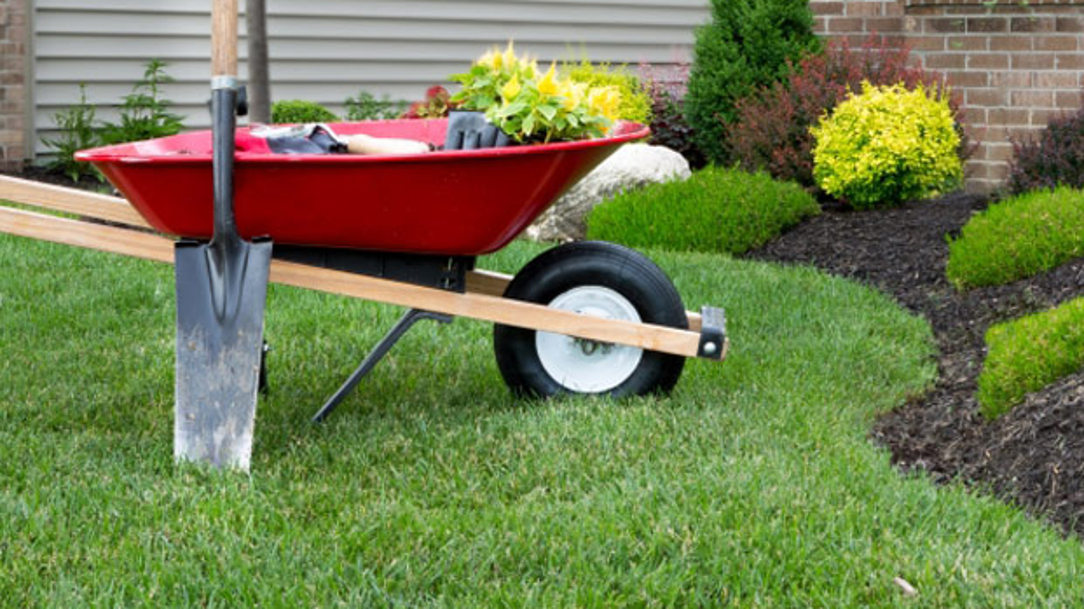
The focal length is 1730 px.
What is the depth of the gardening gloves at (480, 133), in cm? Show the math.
Edges: (444, 140), (508, 139)
Physical size: about 16.4 cm
Size in pixels = sqrt((508 - 444)^2 + (140 - 139)^2) = 64 px
Depth = focal length * physical size / size in pixels = 1730 * 16.4 / 64 = 443.3 cm
